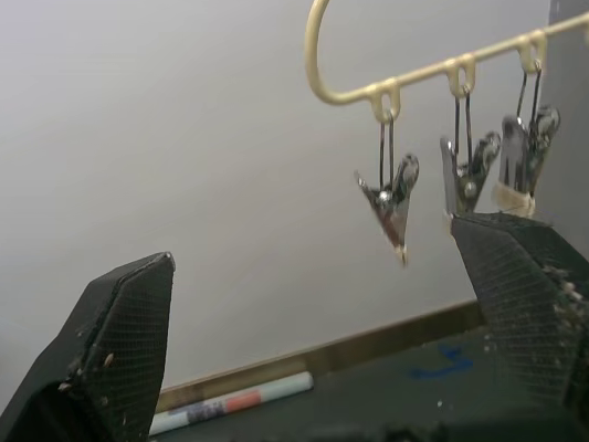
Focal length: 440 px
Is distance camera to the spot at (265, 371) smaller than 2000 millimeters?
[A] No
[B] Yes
B
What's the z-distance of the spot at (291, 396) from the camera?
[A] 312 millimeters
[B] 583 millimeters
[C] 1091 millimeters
C
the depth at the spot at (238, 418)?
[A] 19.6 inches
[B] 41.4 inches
B
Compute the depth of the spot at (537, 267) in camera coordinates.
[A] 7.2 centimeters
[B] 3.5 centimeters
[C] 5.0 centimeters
A
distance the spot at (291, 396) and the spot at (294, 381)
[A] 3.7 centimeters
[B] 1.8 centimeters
A
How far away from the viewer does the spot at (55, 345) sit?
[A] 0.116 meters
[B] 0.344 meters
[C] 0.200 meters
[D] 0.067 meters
D
